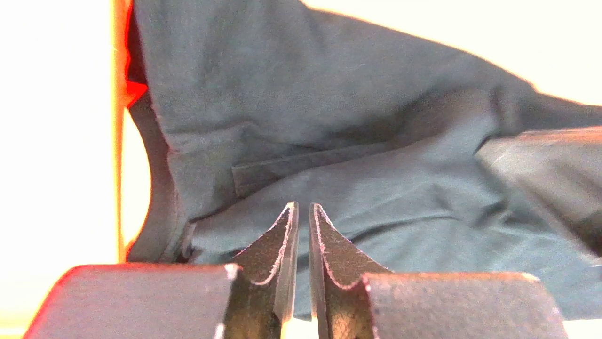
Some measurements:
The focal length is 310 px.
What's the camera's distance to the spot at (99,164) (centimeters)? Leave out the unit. 18
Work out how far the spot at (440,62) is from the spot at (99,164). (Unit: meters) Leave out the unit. 0.22
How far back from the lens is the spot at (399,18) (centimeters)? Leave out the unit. 18
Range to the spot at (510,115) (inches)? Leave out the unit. 8
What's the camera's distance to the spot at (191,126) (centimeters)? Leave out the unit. 16
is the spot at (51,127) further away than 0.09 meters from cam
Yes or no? Yes.
